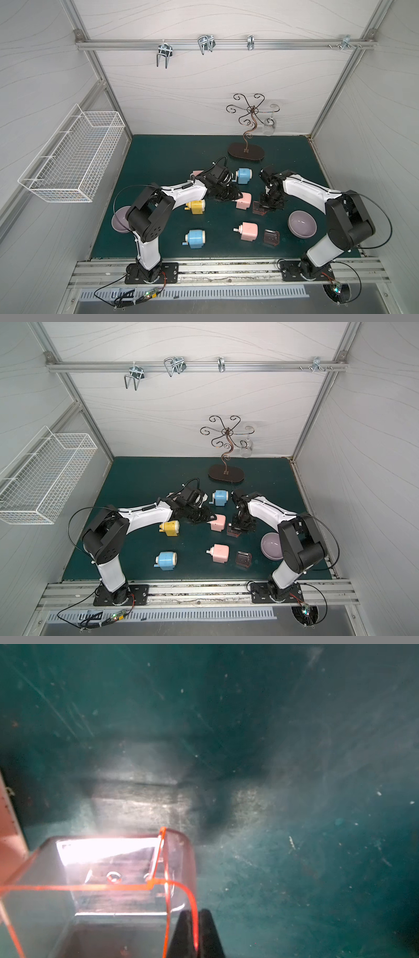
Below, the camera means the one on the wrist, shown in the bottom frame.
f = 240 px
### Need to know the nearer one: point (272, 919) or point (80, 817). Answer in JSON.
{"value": "point (80, 817)"}

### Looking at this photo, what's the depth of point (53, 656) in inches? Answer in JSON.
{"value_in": 3}

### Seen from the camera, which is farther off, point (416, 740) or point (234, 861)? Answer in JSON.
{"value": "point (234, 861)"}

